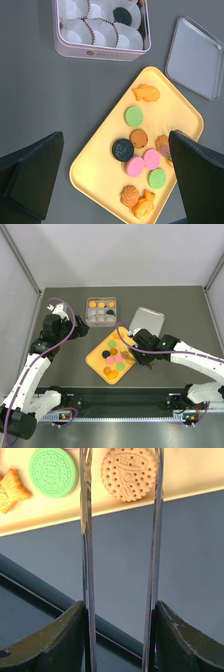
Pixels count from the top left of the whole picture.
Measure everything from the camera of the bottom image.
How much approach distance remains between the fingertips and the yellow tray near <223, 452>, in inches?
5.2 inches along the approach axis.
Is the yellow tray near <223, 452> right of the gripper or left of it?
Right for the yellow tray near <223, 452>.
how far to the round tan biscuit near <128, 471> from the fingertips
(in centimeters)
12.3 centimeters from the fingertips.
